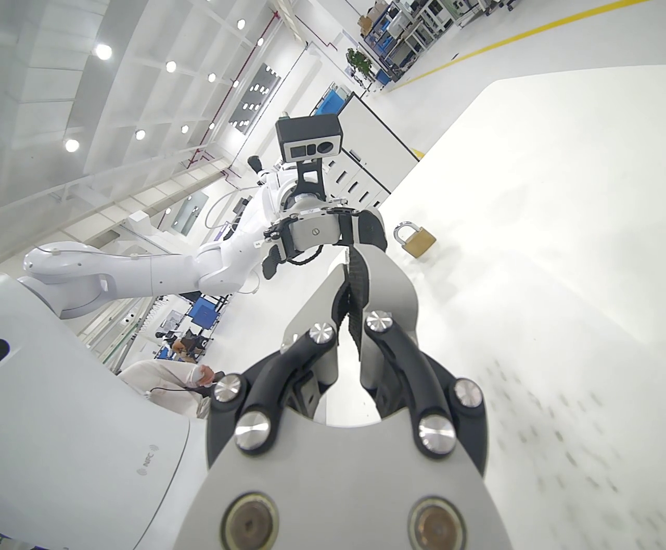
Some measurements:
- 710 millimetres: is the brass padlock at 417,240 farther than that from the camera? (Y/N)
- N
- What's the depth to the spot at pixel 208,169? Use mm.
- 5621 millimetres
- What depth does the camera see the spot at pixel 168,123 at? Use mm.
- 4475 millimetres
